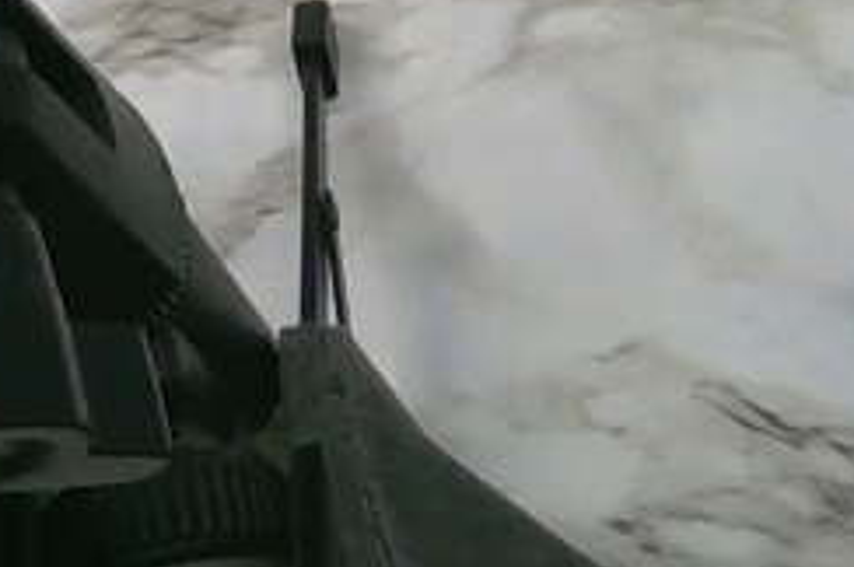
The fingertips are 12 cm off the table.
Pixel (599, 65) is 0 cm above the table.
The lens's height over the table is 26 cm.
